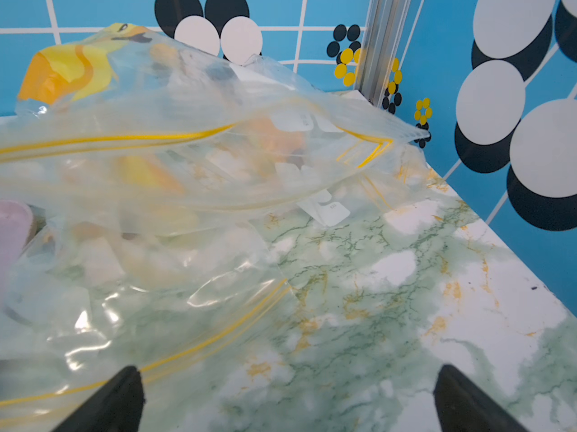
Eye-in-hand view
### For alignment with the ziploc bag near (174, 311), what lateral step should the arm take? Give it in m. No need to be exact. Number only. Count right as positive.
-0.07

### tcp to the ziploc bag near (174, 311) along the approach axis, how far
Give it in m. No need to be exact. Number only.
0.08

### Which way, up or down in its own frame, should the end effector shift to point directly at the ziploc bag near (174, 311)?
down

